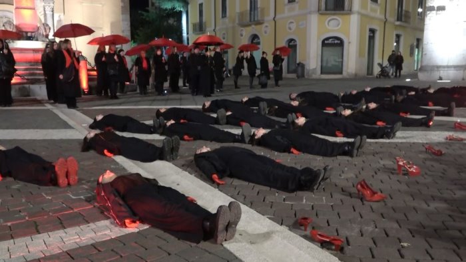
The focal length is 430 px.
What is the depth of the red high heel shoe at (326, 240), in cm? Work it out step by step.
Edge pixels: (309, 234), (342, 245)
Actual size across the view ≈ 24.1 cm
Size in the image = √((342 - 309)² + (245 - 234)²) = 35 px
Depth = focal length · actual size / size in the image = 430 · 24.1 / 35 = 296.1 cm
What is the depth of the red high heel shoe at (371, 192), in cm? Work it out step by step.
Edge pixels: (357, 182), (382, 200)
Actual size across the view ≈ 28.1 cm
Size in the image = √((382 - 357)² + (200 - 182)²) = 31 px
Depth = focal length · actual size / size in the image = 430 · 28.1 / 31 = 389.8 cm
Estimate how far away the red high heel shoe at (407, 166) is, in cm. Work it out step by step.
Edge pixels: (396, 165), (420, 169)
Actual size across the view ≈ 26.8 cm
Size in the image = √((420 - 396)² + (169 - 165)²) = 24 px
Depth = focal length · actual size / size in the image = 430 · 26.8 / 24 = 480.2 cm
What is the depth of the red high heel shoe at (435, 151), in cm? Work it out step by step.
Edge pixels: (424, 145), (444, 154)
Actual size across the view ≈ 28.7 cm
Size in the image = √((444 - 424)² + (154 - 145)²) = 22 px
Depth = focal length · actual size / size in the image = 430 · 28.7 / 22 = 561.0 cm
